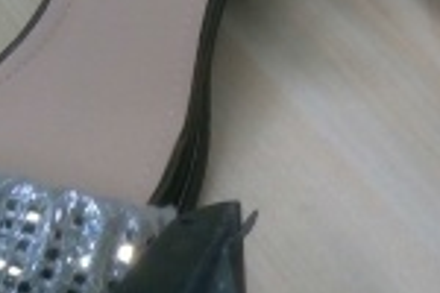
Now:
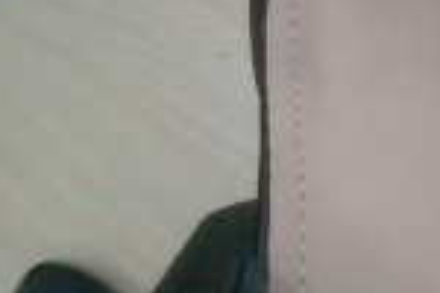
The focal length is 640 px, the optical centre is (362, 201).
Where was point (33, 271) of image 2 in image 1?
out of view
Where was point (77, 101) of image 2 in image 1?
out of view
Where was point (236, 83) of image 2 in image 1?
out of view
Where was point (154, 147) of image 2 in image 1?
out of view
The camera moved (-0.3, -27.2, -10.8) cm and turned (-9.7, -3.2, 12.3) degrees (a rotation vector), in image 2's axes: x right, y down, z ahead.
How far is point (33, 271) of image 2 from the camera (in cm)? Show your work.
Match in image 1: out of view, so can't triangulate
Estimated depth: about 36.0 cm
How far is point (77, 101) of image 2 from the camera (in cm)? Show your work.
Match in image 1: out of view, so can't triangulate
Estimated depth: about 40.8 cm
